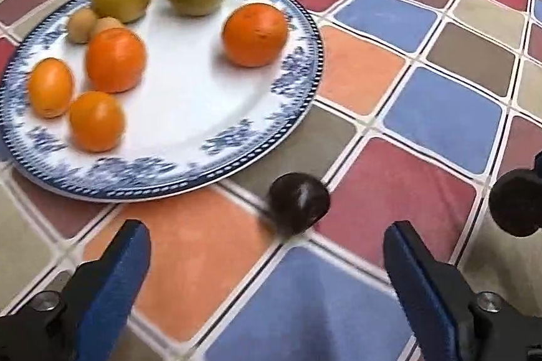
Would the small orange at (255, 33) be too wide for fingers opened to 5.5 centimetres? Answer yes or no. No
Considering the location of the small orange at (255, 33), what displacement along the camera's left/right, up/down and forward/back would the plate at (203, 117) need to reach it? 2.9 centimetres to the right, 4.9 centimetres up, 0.5 centimetres forward
